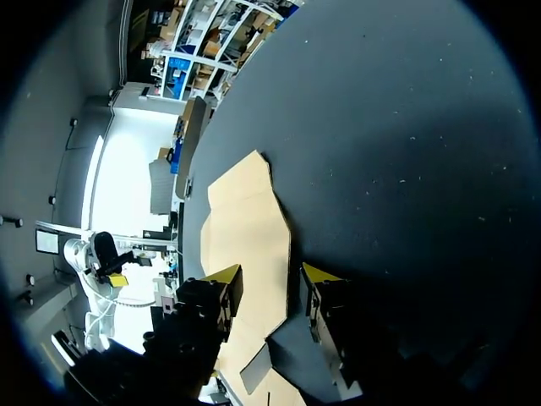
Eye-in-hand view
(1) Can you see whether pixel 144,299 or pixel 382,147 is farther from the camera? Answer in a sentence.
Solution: Between pixel 144,299 and pixel 382,147, the more distant from the lens is pixel 144,299.
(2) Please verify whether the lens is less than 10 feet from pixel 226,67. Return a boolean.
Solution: True
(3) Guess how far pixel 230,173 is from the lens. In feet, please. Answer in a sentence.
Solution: The estimated depth of pixel 230,173 from the camera is 0.7 feet.
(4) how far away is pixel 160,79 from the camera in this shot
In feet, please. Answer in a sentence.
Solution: Pixel 160,79 appears at a camera distance of 7.2 feet.
